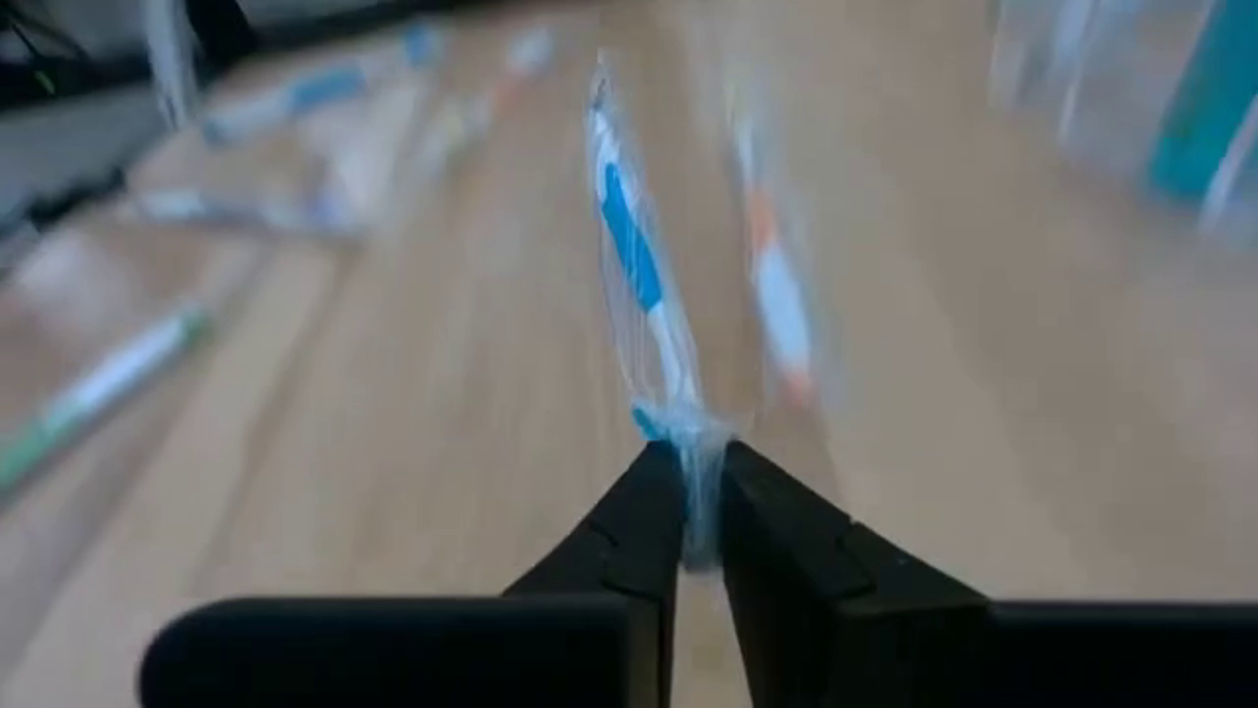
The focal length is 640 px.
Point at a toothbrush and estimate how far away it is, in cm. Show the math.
Pixel: (343, 81)
Edges: (205, 138), (443, 37)
Size in pixels = √((443 − 205)² + (138 − 37)²) = 259 px
Physical size ≈ 19.9 cm
Distance = focal length × physical size ÷ size in pixels = 640 × 19.9 ÷ 259 = 49.2 cm
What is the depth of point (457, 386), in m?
0.227
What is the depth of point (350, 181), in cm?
36.7
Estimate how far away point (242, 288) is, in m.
0.307
